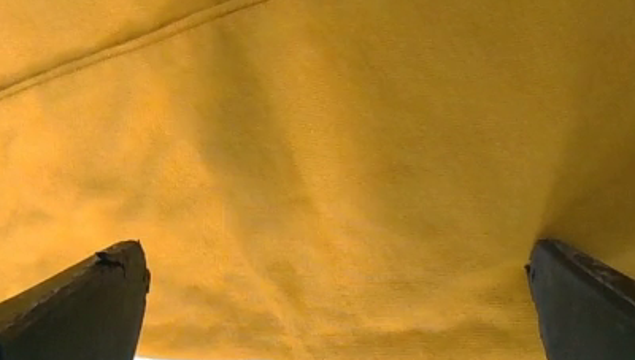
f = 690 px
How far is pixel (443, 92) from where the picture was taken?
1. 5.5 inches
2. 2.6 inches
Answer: 1
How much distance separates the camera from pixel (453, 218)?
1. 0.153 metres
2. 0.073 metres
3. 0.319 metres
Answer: 1
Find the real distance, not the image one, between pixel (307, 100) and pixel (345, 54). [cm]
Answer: 1.5 centimetres
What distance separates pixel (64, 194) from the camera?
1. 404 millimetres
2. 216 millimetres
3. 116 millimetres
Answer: 2
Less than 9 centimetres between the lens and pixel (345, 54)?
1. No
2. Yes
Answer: 1
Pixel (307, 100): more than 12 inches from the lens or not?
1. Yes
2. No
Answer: 2
